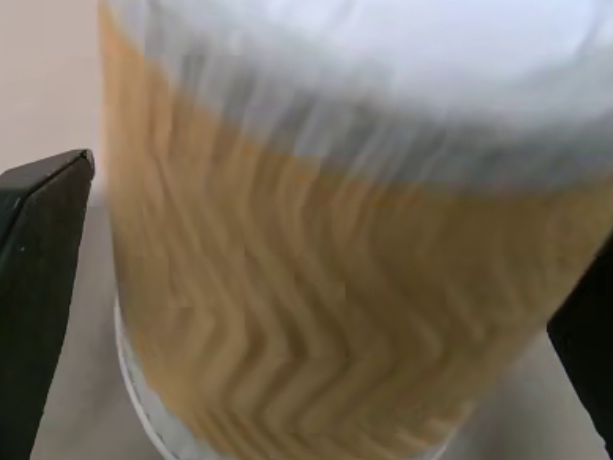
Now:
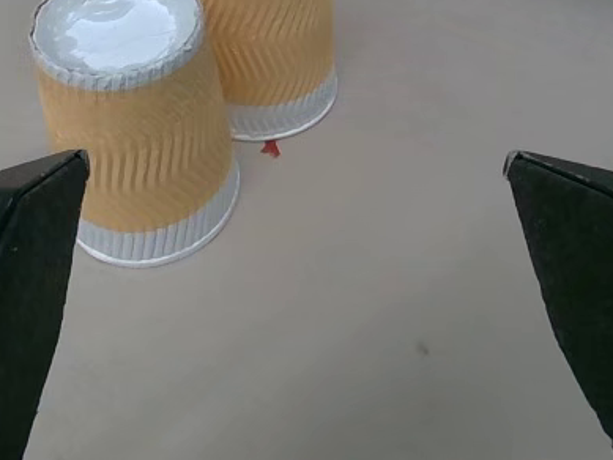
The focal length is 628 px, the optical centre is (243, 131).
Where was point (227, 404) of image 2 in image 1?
out of view
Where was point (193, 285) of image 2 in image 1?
hidden
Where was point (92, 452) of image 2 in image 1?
out of view
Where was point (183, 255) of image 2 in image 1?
hidden
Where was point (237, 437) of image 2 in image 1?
out of view
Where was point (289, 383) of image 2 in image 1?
out of view
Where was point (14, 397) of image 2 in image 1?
on the gripper
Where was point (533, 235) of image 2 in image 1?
on the gripper
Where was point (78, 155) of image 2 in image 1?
on the gripper
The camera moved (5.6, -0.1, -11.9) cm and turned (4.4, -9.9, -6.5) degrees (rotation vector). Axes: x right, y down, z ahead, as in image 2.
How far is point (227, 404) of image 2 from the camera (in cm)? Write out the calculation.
Match in image 1: out of view, so can't triangulate
Depth by eye ~ 19.9 cm
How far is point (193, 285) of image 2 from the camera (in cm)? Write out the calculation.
Match in image 1: hidden, so can't triangulate
Depth by eye ~ 22.7 cm
